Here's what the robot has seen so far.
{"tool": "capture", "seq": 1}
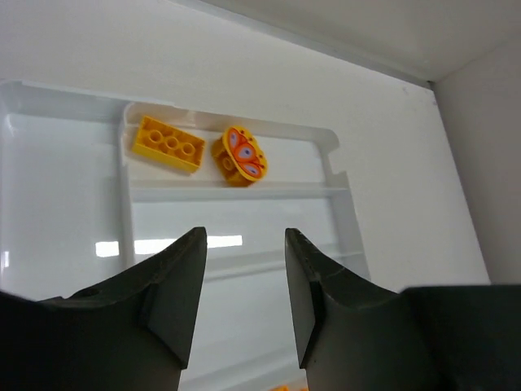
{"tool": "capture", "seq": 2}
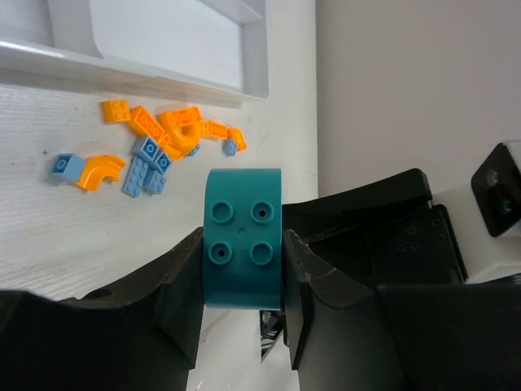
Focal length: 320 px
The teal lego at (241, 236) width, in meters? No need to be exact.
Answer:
about 0.03 meters
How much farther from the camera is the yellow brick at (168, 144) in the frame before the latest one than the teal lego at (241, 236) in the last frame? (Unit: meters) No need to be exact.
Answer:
0.18 meters
